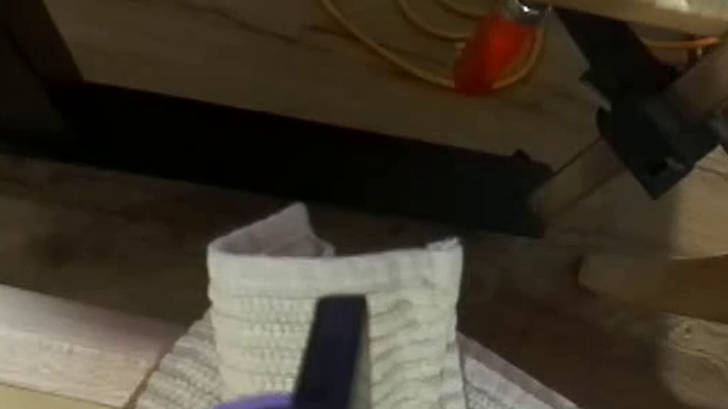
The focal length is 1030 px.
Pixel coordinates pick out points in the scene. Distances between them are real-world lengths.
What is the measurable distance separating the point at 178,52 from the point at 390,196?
30.0cm

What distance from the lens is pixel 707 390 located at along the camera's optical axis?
113.1 cm

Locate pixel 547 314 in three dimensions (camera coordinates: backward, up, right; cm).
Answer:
(-113.0, -12.3, 20.6)

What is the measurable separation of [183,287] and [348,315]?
962mm

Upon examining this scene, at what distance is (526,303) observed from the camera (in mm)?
1130

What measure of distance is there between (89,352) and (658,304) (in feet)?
2.410

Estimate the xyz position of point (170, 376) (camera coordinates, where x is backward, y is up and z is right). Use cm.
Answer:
(-28.3, -4.7, -5.2)

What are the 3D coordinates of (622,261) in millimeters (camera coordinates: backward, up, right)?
(-1095, -62, 281)

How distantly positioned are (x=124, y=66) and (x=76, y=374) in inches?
36.84

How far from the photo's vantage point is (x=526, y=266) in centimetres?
113.6

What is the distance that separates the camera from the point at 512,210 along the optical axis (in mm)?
1131

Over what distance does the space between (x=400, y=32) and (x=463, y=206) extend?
238 millimetres

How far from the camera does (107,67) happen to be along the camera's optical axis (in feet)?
3.907

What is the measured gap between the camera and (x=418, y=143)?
1142 mm

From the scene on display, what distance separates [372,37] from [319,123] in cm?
15.0

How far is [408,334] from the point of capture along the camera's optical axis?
276mm

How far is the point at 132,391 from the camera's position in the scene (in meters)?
0.297

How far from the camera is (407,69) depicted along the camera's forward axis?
1.217 m
